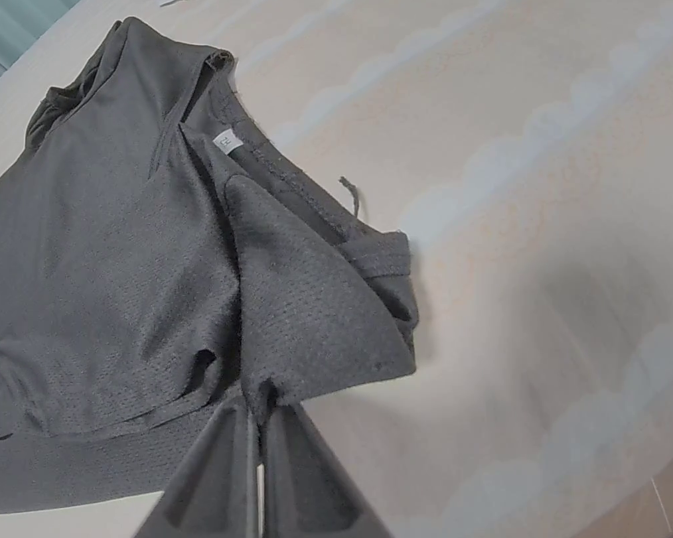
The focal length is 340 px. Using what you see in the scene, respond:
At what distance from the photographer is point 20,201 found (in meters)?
0.211

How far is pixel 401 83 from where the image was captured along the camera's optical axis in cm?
14.0

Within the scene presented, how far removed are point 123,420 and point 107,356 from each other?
27 mm

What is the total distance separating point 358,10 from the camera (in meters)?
0.172

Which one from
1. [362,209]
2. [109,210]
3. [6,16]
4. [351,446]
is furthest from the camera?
[6,16]

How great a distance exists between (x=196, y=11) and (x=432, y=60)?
9.95 inches

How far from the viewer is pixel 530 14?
13.3 cm

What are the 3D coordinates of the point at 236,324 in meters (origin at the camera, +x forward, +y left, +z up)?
(0.111, 0.032, -0.019)

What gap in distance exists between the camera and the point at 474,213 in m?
0.109

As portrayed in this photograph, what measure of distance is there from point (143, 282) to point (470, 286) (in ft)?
0.390

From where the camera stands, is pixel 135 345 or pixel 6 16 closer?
pixel 135 345

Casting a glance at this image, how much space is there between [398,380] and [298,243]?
0.049 m

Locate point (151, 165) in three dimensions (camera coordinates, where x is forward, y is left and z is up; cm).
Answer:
(16.2, 9.9, 5.5)

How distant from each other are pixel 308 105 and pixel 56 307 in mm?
167

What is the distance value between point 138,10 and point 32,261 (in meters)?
0.384

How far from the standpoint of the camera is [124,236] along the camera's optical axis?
0.470 feet

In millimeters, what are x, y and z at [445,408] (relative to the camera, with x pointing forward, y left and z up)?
(94, -31, -38)

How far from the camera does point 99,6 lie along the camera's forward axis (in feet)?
1.528

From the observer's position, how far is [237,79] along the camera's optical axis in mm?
179

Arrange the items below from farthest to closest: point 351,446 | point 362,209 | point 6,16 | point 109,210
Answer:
point 6,16 → point 109,210 → point 362,209 → point 351,446

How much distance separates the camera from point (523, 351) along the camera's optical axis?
0.093 meters

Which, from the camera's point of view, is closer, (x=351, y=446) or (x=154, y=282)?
(x=351, y=446)

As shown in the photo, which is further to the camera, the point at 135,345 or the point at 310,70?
the point at 310,70
